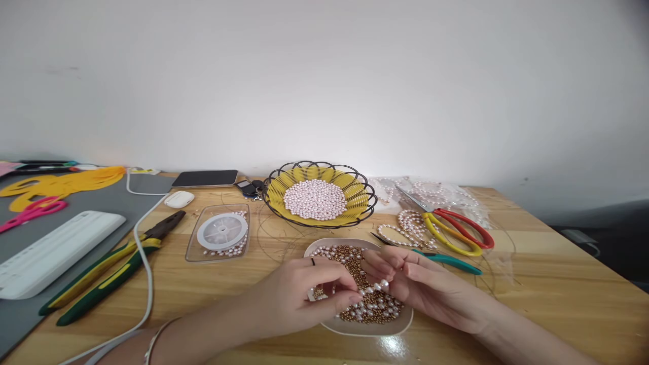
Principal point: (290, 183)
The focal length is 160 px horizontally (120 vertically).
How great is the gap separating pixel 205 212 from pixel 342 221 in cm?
25.2

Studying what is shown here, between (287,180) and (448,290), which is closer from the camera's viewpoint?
(448,290)

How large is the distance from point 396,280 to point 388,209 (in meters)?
0.188

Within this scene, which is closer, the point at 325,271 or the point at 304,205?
the point at 325,271

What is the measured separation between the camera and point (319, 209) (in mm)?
309

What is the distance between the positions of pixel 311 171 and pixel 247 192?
0.162 m

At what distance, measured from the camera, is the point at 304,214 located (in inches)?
11.74

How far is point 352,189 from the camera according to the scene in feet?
1.135

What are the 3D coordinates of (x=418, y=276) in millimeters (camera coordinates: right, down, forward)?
(122, 118, 151)

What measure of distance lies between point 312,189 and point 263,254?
19.3 cm

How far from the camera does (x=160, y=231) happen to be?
0.893 feet

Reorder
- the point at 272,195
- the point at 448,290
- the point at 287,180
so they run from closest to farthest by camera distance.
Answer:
the point at 448,290, the point at 272,195, the point at 287,180

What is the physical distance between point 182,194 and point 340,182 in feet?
1.148

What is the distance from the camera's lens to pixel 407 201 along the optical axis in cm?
34.8

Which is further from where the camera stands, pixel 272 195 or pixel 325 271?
pixel 272 195

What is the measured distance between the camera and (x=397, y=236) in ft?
0.937

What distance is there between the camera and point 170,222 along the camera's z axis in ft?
0.942

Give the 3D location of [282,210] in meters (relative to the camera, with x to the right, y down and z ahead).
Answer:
(-0.015, 0.066, 0.294)

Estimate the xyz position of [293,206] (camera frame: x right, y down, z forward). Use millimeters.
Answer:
(7, 61, 314)

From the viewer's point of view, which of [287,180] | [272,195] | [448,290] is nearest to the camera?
[448,290]

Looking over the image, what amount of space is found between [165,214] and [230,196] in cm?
13.0

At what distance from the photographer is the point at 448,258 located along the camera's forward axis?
244 millimetres

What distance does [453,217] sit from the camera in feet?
1.042
